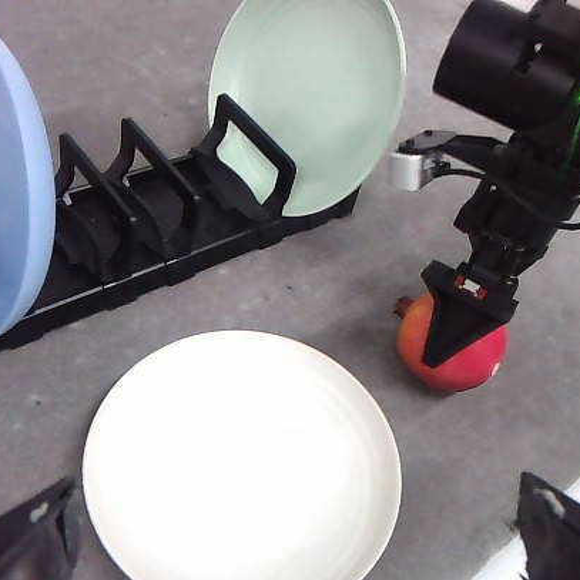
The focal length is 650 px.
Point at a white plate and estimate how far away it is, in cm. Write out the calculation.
Location: (242, 483)
Opposite edges: (84, 478), (399, 478)
Span in the image = 399 - 84 = 315 px
True span: about 20.4 cm
Depth = focal length * true span / span in the image = 650 * 20.4 / 315 = 42.1 cm
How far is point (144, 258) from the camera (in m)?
0.51
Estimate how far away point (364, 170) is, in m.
0.51
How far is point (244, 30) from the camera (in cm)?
56.8
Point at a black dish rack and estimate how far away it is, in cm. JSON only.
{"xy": [175, 234], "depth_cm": 51.3}
